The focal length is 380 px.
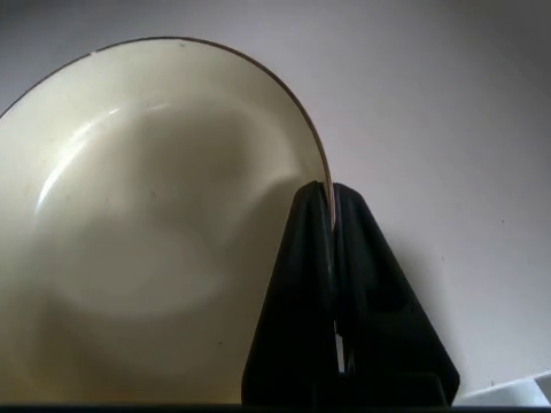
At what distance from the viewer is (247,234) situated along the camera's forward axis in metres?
0.163

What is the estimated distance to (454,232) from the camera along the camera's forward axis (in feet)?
0.455

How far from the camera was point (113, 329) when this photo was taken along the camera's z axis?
0.166 meters

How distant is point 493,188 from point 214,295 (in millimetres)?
120

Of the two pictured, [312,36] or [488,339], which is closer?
[488,339]

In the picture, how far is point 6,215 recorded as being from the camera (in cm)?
17.0

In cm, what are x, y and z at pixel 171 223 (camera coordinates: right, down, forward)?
(-4.6, 0.7, 17.2)

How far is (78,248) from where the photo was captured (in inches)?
6.96

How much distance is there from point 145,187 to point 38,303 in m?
0.066

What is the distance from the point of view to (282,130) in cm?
15.7

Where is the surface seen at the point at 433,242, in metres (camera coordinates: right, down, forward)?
(0.060, 0.014, 0.139)

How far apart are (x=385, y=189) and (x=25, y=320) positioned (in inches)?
6.22

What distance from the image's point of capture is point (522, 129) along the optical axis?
146 millimetres

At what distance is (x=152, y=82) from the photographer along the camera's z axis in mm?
173

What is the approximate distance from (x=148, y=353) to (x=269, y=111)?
113 mm

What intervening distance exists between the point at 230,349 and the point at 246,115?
98mm

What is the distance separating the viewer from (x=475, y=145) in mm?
147

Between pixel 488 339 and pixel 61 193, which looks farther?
pixel 61 193

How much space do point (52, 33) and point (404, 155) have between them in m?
0.217

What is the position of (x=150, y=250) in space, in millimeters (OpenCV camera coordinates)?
(-55, 20, 172)

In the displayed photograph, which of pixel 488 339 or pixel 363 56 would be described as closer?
pixel 488 339
